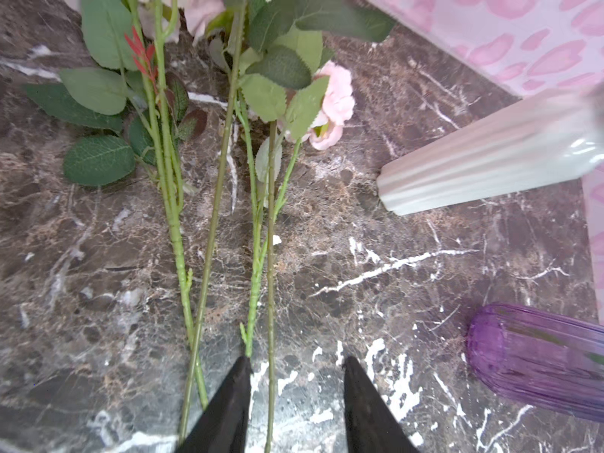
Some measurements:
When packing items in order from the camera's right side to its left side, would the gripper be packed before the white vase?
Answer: No
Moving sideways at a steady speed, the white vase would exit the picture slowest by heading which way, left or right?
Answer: Left
